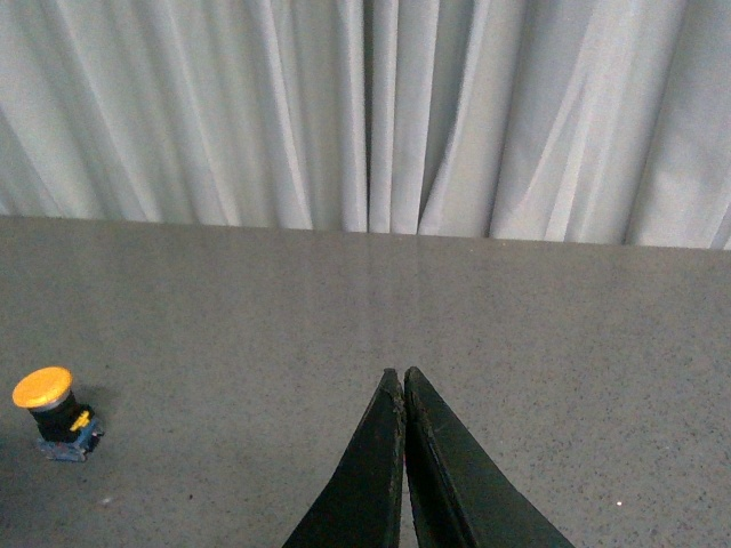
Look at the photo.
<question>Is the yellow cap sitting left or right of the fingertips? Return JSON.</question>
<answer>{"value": "left"}</answer>
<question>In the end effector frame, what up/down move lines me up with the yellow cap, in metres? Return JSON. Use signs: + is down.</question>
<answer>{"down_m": 0.160}</answer>
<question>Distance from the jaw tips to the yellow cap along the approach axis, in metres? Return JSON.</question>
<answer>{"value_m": 0.170}</answer>
